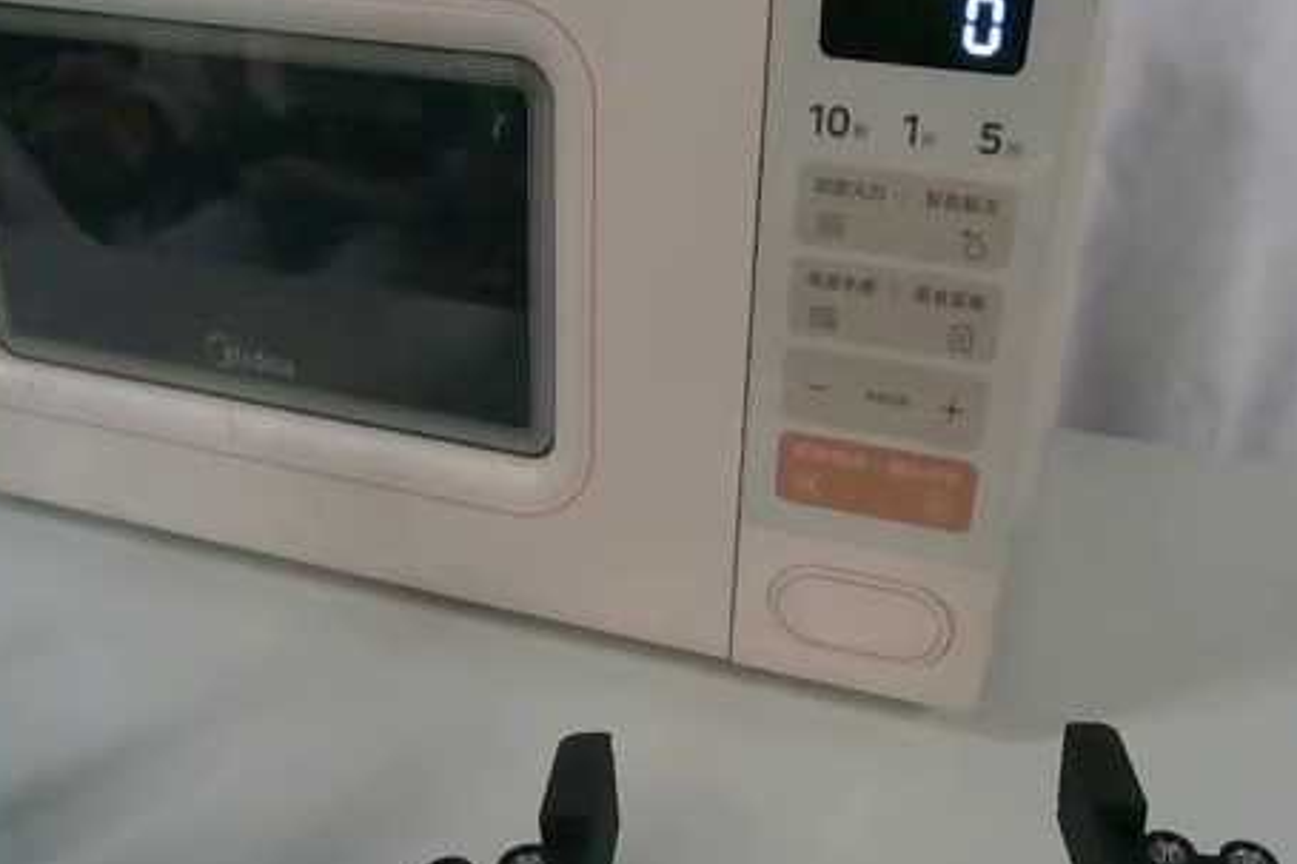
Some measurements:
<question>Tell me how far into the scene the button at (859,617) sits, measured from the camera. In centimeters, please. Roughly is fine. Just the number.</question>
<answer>35</answer>
